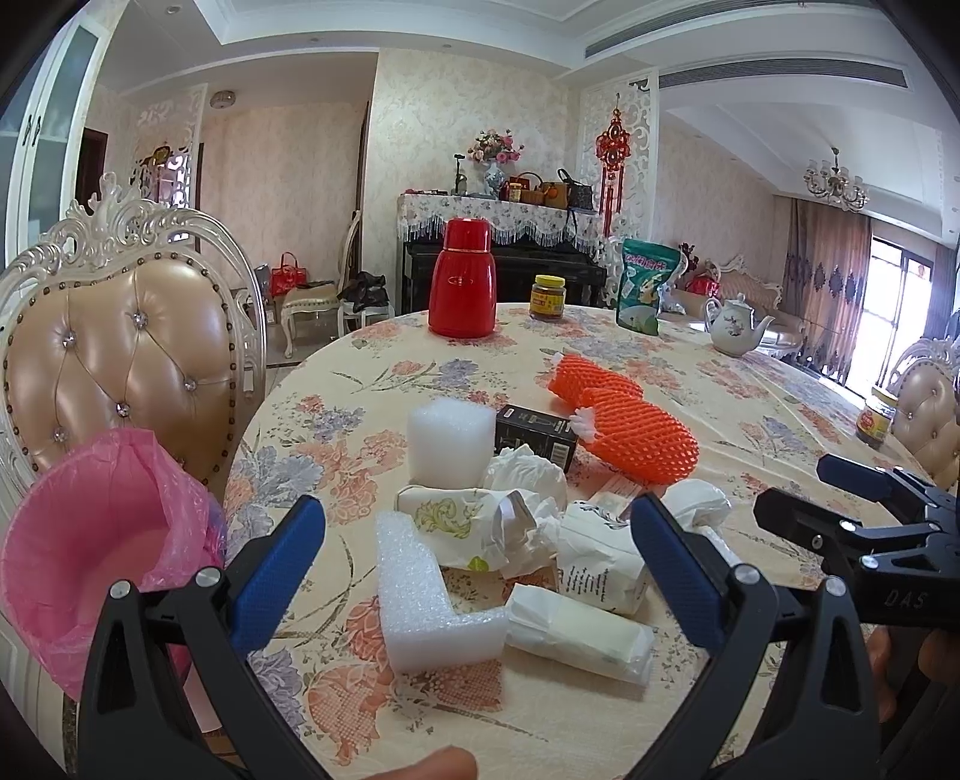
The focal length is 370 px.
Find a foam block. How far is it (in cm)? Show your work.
Location: (448, 434)
Edge pixels: (408, 441), (494, 446)
Size in the image = √((494 - 408)² + (446 - 441)²) = 86 px
Real size ≈ 7.2 cm
Distance from the camera = focal length × real size / size in the image = 370 × 7.2 / 86 = 31.0 cm
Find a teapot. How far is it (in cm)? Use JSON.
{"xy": [728, 320], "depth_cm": 80.8}
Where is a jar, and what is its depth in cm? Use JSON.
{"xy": [548, 293], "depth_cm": 89.1}
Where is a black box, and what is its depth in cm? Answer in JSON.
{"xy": [548, 434], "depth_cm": 34.6}
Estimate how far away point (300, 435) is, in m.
0.37
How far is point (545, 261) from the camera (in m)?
2.55
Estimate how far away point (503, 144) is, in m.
2.29
